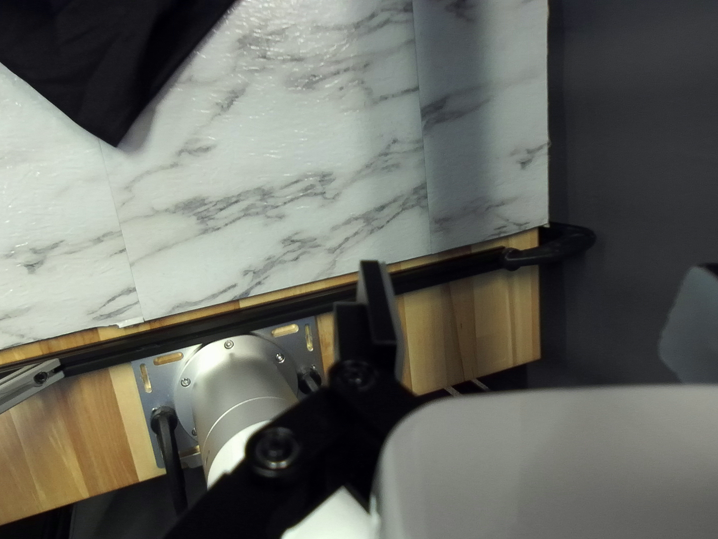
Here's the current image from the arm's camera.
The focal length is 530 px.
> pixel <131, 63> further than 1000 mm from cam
No.
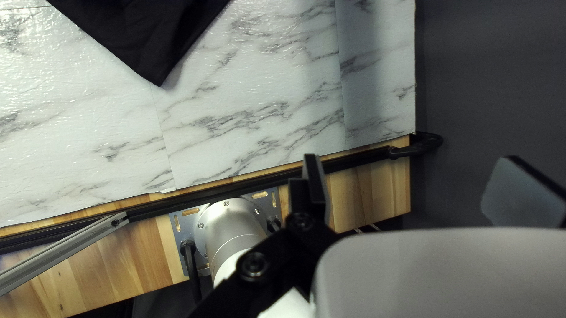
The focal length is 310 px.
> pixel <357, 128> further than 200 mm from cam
Yes.
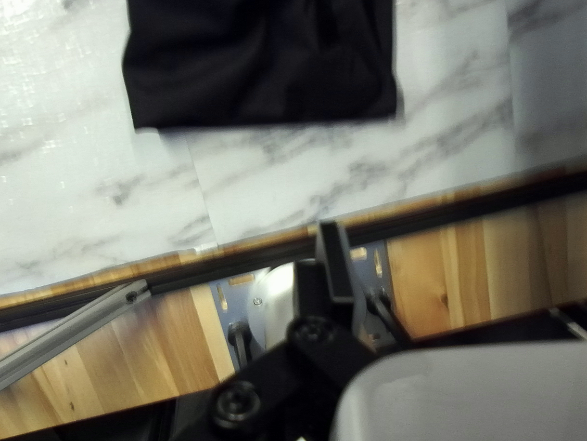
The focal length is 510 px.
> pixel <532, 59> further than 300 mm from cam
Yes.
